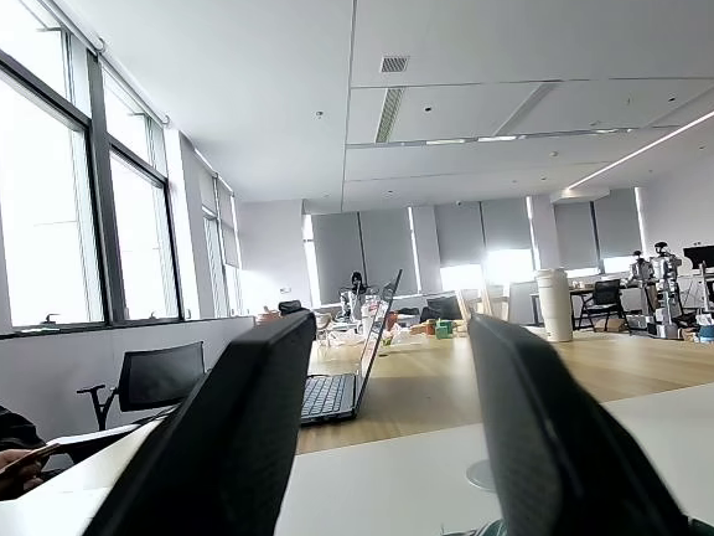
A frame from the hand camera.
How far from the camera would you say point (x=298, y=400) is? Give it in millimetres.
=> 86 mm
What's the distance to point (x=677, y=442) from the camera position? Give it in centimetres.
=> 31.0 cm
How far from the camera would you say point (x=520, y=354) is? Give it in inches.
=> 2.6 in
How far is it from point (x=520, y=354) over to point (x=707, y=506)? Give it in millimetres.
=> 291 mm
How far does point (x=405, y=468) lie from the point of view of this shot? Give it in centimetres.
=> 32.3 cm
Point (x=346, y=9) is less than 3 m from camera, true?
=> yes
